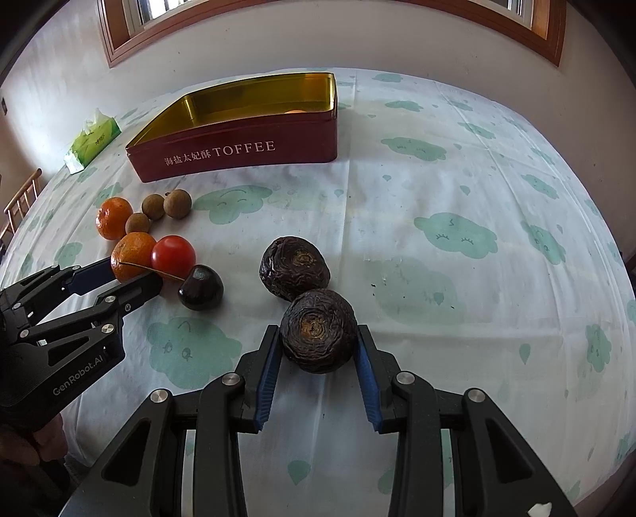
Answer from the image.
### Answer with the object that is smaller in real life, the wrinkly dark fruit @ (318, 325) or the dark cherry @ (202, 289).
The dark cherry

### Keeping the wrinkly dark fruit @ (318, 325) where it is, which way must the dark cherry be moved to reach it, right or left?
Right

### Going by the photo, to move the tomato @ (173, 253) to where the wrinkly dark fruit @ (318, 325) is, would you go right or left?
Right

